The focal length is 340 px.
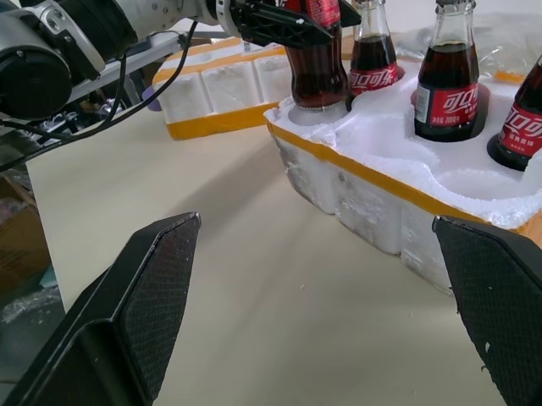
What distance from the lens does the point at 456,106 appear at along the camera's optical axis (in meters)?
0.282

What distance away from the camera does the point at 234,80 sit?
19.39 inches

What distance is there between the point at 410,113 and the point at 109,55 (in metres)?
0.272

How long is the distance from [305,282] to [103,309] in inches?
9.89

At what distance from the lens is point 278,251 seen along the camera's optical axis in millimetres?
329

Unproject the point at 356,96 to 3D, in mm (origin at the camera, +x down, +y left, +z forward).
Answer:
(-108, -90, 341)

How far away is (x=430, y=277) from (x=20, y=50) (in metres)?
0.344

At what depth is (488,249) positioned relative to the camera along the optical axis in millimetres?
75

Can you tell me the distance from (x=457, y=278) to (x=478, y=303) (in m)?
0.011

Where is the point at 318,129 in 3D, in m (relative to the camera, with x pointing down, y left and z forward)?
(-0.064, -0.044, 0.295)

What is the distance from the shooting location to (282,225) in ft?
1.165

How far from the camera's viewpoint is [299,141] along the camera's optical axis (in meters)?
0.309

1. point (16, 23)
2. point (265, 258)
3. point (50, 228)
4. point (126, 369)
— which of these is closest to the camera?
point (126, 369)

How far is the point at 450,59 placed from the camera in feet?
0.876

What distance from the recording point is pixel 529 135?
23.6cm

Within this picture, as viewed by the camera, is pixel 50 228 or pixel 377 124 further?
pixel 50 228

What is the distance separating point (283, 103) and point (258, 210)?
0.119 meters

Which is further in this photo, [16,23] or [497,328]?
[16,23]

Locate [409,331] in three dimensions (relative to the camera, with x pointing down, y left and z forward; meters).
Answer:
(0.094, -0.104, 0.244)

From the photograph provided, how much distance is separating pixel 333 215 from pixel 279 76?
246 mm

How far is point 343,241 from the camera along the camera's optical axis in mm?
322

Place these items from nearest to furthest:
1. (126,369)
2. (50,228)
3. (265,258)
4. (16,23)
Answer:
(126,369) → (16,23) → (265,258) → (50,228)
